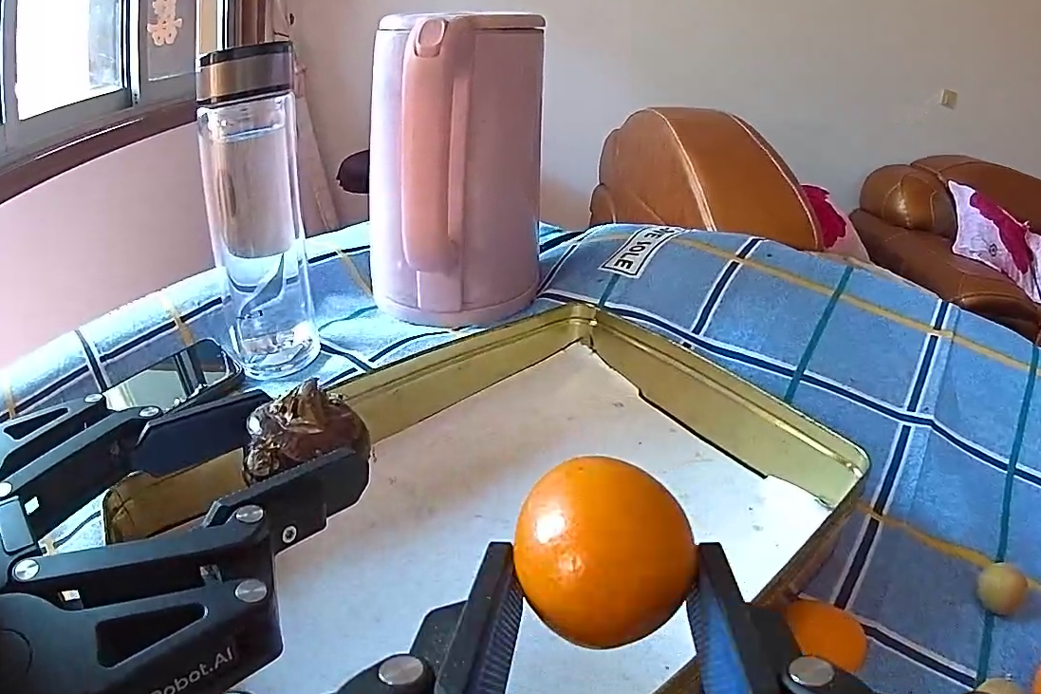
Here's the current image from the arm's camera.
Width across the orange, please. Answer in mm.
Answer: approximately 36 mm
